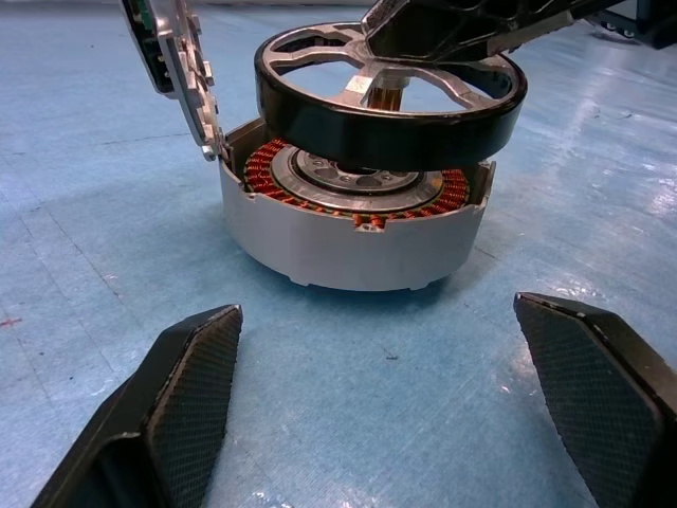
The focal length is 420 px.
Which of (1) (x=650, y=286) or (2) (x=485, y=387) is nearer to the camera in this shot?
(2) (x=485, y=387)

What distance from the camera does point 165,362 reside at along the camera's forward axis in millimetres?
71

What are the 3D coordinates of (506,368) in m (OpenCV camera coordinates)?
(0.046, 0.032, 0.115)

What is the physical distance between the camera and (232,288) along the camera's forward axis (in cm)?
12.9

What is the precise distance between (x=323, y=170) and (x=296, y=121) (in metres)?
0.030

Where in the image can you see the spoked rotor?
(389, 101)

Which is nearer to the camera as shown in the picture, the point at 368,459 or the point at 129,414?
the point at 129,414

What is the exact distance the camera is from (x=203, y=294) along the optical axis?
0.125m

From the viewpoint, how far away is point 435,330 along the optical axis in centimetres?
12.4

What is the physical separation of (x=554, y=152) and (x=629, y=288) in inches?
5.02

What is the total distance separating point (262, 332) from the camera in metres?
0.116

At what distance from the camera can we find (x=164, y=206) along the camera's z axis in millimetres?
158

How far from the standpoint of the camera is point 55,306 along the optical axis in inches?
4.52

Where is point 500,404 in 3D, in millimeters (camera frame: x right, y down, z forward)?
(41, 38, 106)

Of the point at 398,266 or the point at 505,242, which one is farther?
the point at 505,242

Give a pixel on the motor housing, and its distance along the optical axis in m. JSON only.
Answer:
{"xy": [354, 229], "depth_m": 0.103}

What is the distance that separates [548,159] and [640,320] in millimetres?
133

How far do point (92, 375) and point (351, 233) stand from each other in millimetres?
72

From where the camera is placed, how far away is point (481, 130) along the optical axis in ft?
0.321
